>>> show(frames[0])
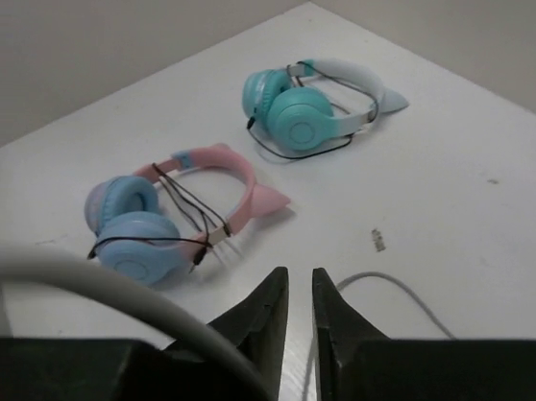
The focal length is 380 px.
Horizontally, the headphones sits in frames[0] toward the left.
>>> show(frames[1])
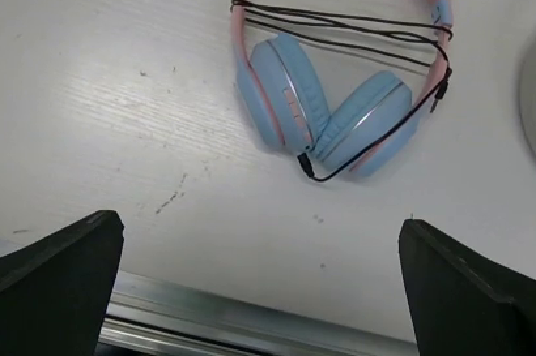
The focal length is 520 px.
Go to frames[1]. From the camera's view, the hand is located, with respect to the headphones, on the left.
